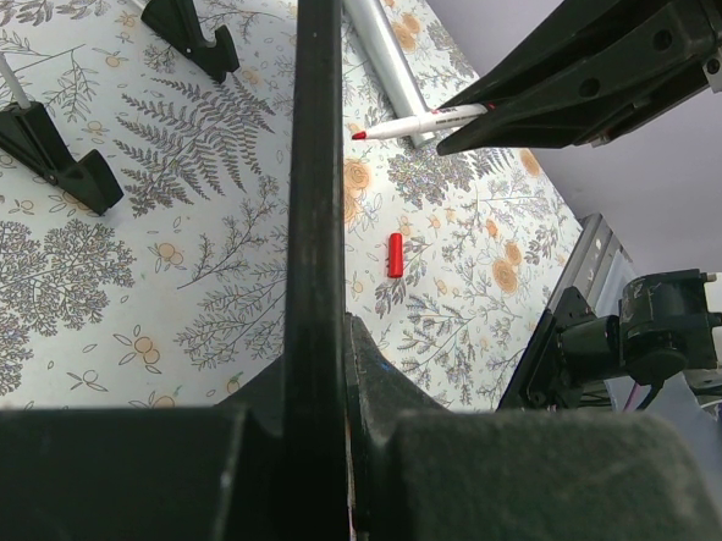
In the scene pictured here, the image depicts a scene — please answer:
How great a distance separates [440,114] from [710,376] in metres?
0.715

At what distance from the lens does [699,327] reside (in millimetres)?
400

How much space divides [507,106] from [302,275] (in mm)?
207

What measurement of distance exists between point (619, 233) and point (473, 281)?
379 mm

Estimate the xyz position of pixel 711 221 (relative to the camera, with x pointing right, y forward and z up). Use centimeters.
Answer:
(47.2, 65.7, 6.6)

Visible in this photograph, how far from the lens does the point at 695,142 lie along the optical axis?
24.30 inches

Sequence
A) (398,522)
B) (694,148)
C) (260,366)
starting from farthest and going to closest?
(694,148)
(260,366)
(398,522)

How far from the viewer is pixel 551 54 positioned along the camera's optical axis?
22.6 centimetres

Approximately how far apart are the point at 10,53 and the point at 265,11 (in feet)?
0.733

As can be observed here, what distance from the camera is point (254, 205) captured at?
34.5 cm

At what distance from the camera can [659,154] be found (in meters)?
0.646

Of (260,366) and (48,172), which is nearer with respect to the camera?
(48,172)

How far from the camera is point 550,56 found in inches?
8.94

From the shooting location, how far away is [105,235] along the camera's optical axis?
0.272 meters

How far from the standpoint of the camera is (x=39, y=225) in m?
0.251

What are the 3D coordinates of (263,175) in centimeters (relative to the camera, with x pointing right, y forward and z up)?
(-7.4, 36.0, 7.2)

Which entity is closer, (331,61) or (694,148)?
(331,61)

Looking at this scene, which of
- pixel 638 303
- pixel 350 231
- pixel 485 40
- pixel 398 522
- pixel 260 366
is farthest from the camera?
pixel 485 40

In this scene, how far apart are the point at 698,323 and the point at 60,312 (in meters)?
0.463

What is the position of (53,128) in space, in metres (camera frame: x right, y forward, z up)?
(-0.161, 0.242, 0.074)

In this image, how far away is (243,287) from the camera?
0.317 meters

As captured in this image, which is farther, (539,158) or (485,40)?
(539,158)

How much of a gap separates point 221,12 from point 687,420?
2.490 ft
